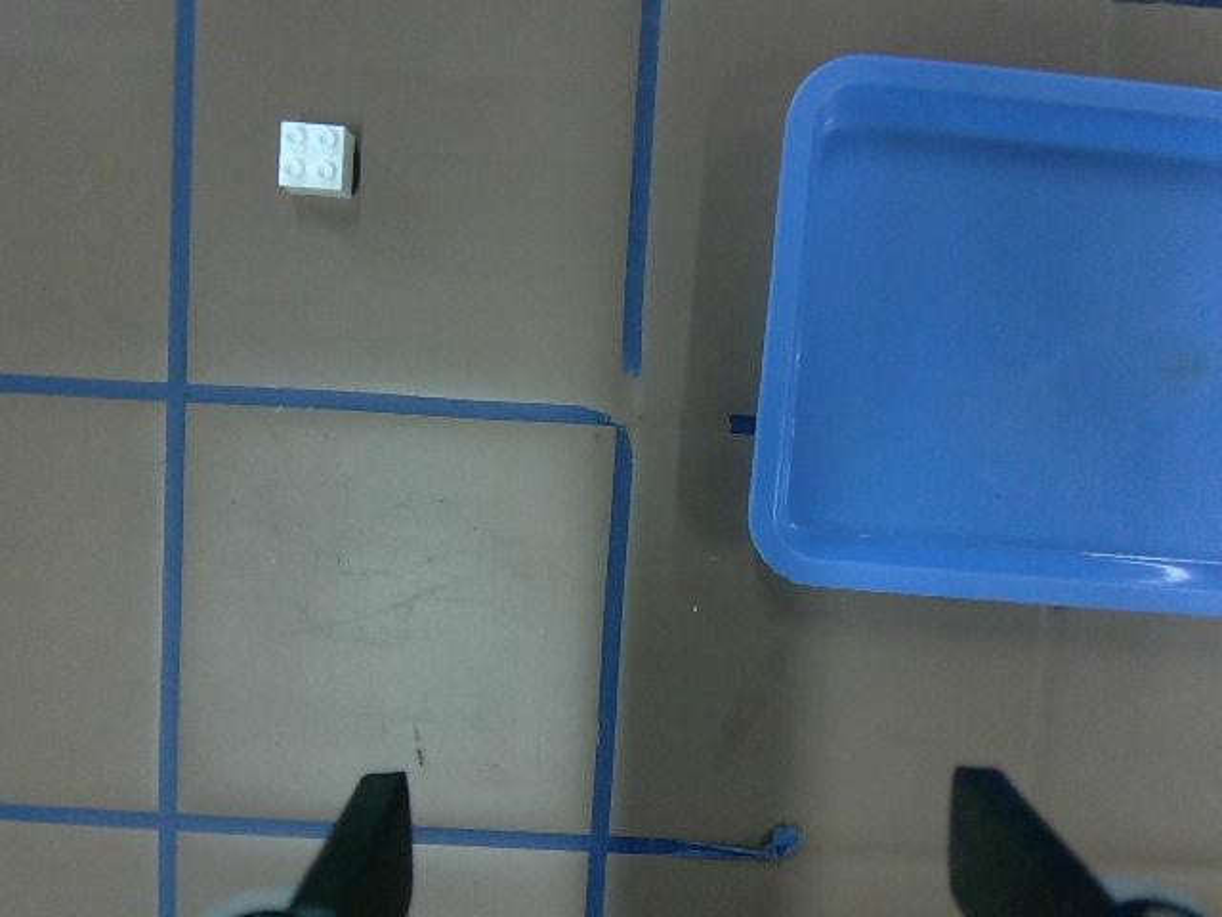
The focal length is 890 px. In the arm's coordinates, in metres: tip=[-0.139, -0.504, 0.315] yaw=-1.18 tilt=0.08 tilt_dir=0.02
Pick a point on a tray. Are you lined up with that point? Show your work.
Tray: pixel (1012, 325)
Going straight down, the gripper lands at: (627, 542)
Offset right in the image ≈ 0.208 m
Offset up in the image ≈ 0.113 m
Image right, in the arm's axes = (cos(yaw), sin(yaw)) = (cos(-1.18), sin(-1.18)) = (0.381, -0.925)
Image up, in the arm's axes = (-sin(yaw), cos(yaw)) = (0.925, 0.381)
Move = offset right × image right + offset up × image up = 0.208 × (0.381, -0.925) + 0.113 × (0.925, 0.381) = (0.184, -0.149) m
New position = tip + move = (-0.139, -0.504) + (0.184, -0.149) = (0.045, -0.653) m
Length of the move = √(0.184² + (-0.149)²) = 0.237 m
Lined up (within 0.02 m)? 0.237 ≥ 0.02, so no
